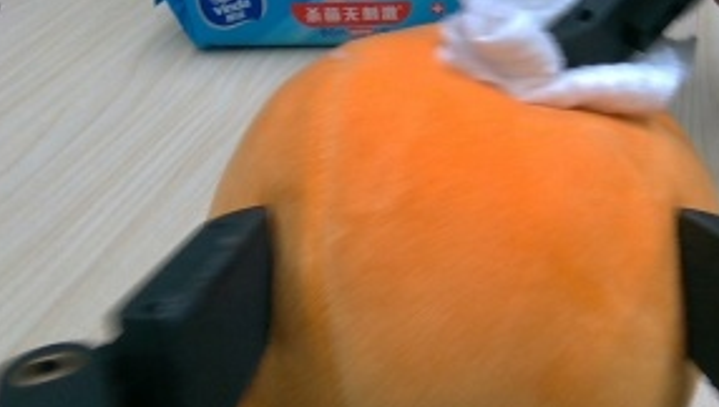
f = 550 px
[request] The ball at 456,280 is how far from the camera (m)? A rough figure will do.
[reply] 0.09 m
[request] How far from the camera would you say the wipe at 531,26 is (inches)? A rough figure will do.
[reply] 4 in
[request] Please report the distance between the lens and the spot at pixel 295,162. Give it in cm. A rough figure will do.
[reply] 9 cm
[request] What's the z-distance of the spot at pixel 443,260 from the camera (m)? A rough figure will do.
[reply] 0.09 m
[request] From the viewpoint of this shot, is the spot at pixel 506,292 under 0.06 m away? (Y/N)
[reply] N
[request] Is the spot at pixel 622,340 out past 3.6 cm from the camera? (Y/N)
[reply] Y
